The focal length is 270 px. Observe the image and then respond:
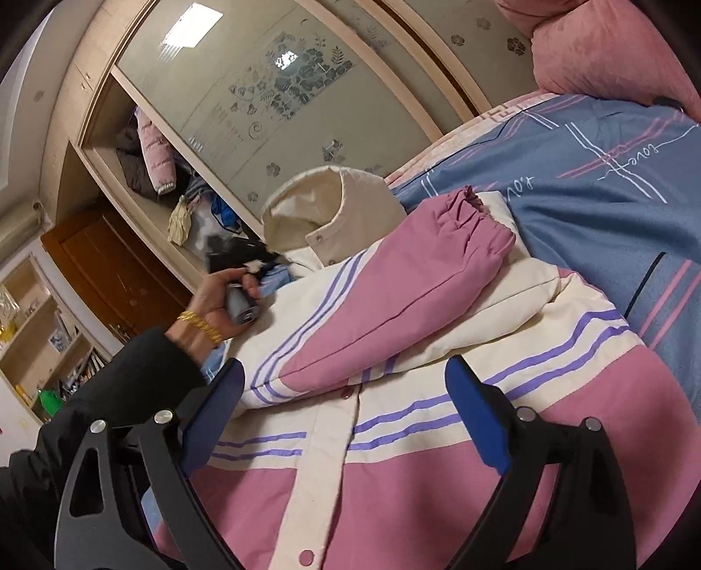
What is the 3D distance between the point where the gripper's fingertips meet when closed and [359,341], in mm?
86

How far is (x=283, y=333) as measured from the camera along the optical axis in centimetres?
32.1

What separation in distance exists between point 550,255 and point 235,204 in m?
1.090

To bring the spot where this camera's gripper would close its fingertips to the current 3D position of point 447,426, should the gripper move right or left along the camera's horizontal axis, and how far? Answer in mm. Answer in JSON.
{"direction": "right", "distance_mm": 64}

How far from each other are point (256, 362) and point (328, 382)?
12.3 centimetres

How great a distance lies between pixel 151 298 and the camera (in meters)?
1.742

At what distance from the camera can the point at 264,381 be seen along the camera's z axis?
26.6 centimetres

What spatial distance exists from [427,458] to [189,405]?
5.49 inches

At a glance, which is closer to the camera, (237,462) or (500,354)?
(500,354)

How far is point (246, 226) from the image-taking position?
43.66 inches

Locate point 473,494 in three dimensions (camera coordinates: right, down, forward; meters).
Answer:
(0.068, 0.112, 0.099)

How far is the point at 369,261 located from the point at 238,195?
0.931 meters

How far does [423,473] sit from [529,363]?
0.096 m

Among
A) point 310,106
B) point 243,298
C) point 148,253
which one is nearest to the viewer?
point 243,298

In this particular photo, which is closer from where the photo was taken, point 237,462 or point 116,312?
point 237,462

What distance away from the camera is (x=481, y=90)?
0.665 m

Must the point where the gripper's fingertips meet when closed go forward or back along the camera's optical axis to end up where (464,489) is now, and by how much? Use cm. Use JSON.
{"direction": "back", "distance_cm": 2.4}

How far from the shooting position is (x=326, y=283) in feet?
1.143

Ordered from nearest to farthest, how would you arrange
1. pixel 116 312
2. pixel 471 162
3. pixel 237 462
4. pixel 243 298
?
pixel 237 462, pixel 243 298, pixel 471 162, pixel 116 312

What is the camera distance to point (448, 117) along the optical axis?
768mm

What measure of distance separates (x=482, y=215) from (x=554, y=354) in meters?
0.117

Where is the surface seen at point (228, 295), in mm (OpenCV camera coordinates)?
(-157, 14, 333)

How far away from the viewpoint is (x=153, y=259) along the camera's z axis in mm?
1895

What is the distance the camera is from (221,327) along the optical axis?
0.314m

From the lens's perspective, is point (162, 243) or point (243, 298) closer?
point (243, 298)

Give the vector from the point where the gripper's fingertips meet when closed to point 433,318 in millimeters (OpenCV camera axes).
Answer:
(60, -12, 55)

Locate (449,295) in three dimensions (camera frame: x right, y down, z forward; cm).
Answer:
(7.3, 0.7, 18.1)
